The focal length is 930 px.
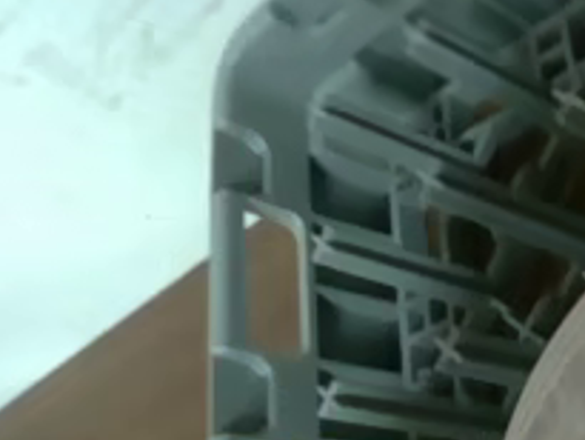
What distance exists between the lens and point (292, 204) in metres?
0.38

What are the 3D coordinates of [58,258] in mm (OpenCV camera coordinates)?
(-133, 23, 577)

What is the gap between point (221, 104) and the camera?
15.23 inches

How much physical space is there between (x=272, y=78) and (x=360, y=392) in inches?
5.22

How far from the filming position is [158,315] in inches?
24.21

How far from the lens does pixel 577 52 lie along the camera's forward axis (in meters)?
0.34

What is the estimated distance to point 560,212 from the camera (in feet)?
1.07

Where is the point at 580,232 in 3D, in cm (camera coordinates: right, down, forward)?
(10.2, 0.4, 31.7)

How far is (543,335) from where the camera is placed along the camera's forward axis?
33.5cm

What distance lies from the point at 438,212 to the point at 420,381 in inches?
3.02

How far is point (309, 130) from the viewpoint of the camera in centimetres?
39.7

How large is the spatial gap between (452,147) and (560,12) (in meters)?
0.07

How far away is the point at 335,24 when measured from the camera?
0.37 meters

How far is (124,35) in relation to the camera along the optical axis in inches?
15.88

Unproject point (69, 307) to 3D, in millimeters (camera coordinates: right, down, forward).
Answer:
(-141, 58, 640)
